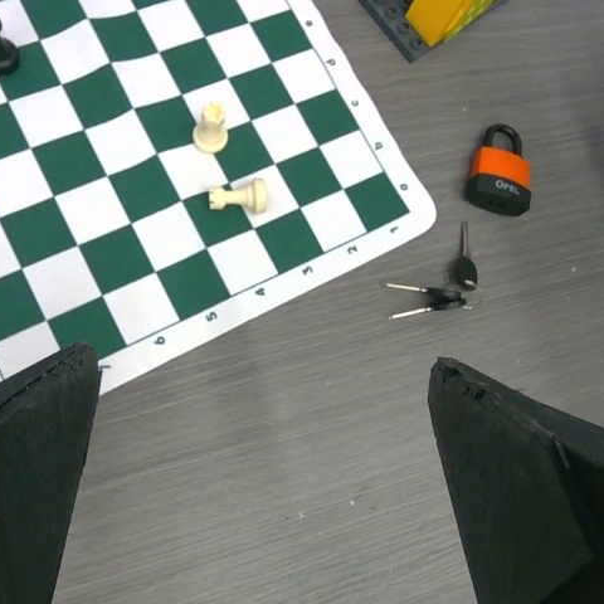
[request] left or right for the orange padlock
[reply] right
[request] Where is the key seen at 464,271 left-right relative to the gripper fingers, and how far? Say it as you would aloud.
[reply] right fourteen centimetres
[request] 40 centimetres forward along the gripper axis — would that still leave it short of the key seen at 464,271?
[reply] no
